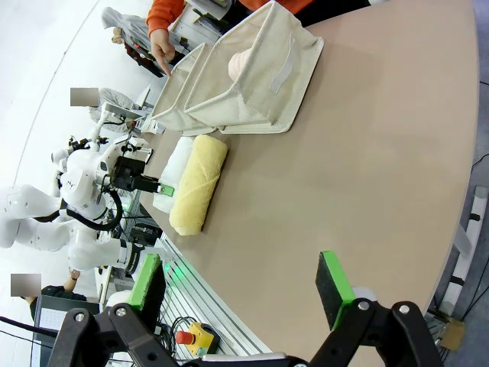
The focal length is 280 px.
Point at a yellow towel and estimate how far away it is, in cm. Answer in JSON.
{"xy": [201, 175], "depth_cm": 59.1}
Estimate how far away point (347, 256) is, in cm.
30.8
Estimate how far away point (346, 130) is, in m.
0.374
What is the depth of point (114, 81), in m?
3.747
